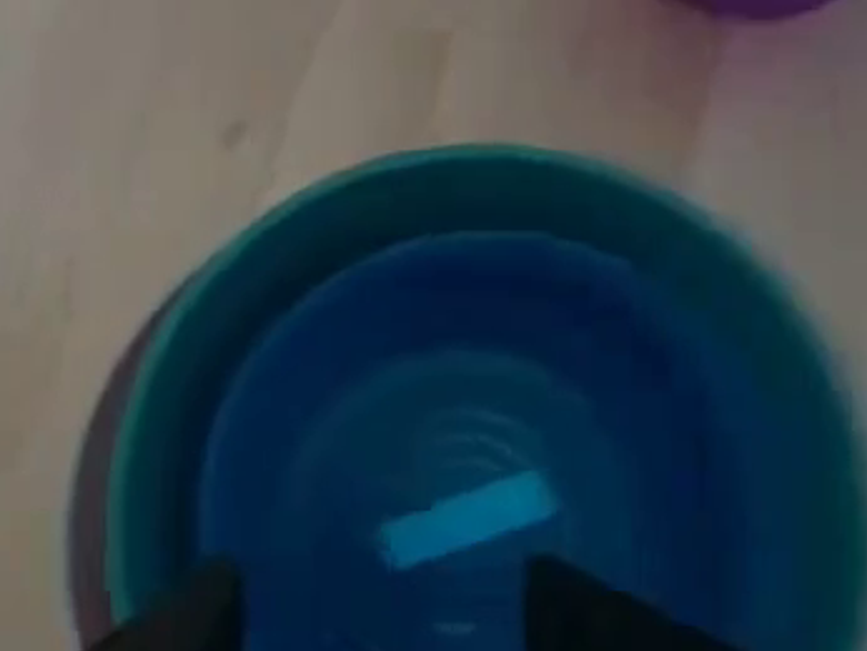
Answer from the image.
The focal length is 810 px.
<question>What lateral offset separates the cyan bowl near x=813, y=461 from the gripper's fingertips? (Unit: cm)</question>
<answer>9.2 cm to the right.</answer>
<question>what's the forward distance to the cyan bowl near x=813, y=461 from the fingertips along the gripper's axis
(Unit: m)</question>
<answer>0.059 m in the pointing direction.</answer>
